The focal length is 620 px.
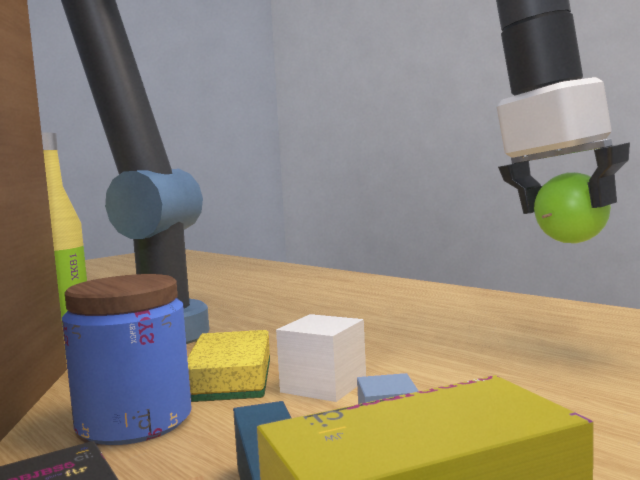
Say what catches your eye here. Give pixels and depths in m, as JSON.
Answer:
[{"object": "sponge", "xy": [229, 366], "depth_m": 0.498}]

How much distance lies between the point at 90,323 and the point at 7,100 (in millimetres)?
213

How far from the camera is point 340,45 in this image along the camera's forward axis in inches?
132.16

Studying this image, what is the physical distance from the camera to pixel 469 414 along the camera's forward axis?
271mm

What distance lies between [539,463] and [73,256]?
50.8cm

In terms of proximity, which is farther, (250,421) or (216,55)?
(216,55)

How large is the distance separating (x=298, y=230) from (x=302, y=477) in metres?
3.69

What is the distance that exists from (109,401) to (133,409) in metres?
0.02

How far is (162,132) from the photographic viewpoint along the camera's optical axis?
3.51 meters

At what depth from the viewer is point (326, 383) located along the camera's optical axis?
1.601 ft

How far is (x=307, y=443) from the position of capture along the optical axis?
251 mm

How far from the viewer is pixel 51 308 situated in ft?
1.87

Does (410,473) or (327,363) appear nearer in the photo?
(410,473)

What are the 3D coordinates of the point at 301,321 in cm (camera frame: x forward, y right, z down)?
(52.8, -1.6, 7.0)

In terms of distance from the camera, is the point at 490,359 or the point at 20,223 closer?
the point at 20,223

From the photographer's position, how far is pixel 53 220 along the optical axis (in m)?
0.61

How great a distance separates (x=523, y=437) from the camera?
247 millimetres

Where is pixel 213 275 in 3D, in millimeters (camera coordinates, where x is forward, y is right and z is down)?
(1087, -188, 63)
